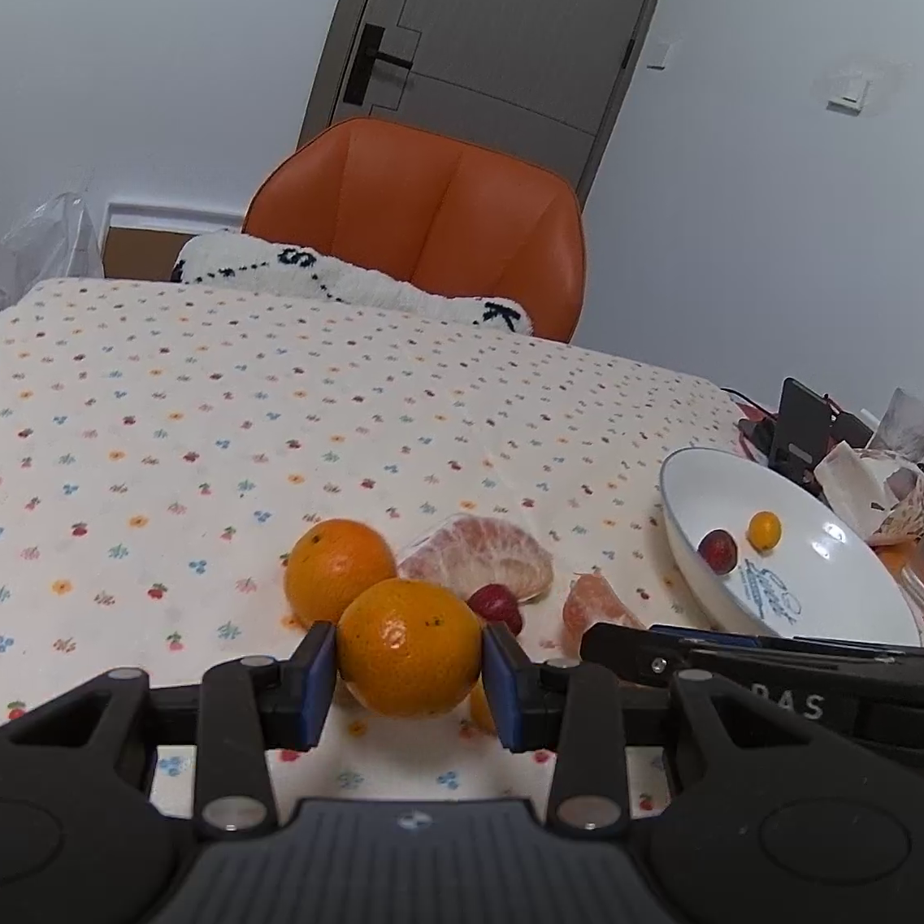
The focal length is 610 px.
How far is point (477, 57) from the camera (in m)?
1.368
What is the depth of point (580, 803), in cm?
6.3
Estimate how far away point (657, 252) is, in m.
1.409
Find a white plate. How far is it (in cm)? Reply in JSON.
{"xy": [822, 586], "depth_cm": 34.1}
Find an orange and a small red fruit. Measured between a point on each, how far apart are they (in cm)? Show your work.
Orange: at (407, 640), depth ≈ 14.0 cm
Small red fruit: at (492, 600), depth ≈ 23.1 cm
Difference in the image plane ≈ 3.3 cm
Depth difference = 23.1 − 14.0 = 9.1 cm
Distance = √(difference in the image plane² + depth difference²) = √(3.3² + 9.1²) = 9.7 cm
